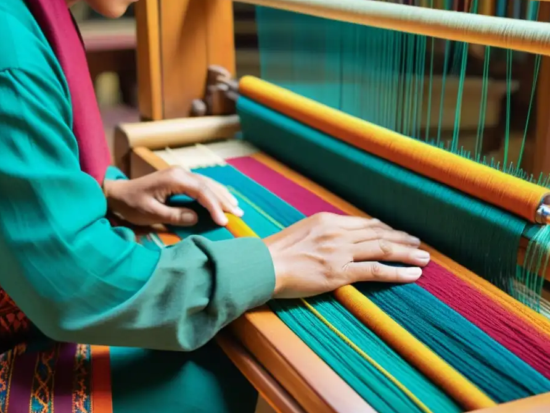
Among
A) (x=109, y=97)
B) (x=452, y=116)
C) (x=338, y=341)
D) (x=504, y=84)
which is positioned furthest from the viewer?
(x=109, y=97)

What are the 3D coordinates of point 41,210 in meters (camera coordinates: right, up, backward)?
(-0.25, 0.00, -0.74)

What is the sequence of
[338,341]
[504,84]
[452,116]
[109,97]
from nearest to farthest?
1. [338,341]
2. [452,116]
3. [504,84]
4. [109,97]

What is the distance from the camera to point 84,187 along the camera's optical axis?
79cm

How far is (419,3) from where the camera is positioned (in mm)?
1195

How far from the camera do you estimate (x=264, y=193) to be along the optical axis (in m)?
1.27

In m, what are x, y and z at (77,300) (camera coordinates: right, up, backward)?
(-0.22, -0.11, -0.76)

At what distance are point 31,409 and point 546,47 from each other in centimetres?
77

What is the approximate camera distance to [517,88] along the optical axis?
155 centimetres

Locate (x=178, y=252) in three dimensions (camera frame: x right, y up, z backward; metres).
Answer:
(-0.12, -0.06, -0.84)

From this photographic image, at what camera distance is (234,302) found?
815 millimetres

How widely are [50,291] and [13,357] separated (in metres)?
0.20

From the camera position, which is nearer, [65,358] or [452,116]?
[65,358]

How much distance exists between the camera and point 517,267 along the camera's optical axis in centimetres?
90

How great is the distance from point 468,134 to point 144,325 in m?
0.69

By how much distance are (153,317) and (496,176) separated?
495mm

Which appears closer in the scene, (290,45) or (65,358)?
(65,358)

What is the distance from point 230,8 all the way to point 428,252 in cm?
100

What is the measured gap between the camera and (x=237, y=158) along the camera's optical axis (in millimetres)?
1513

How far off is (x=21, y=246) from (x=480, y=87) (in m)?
0.90

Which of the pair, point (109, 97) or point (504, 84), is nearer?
point (504, 84)

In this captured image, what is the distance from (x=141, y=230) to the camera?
120 centimetres

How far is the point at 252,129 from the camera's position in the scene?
1585mm
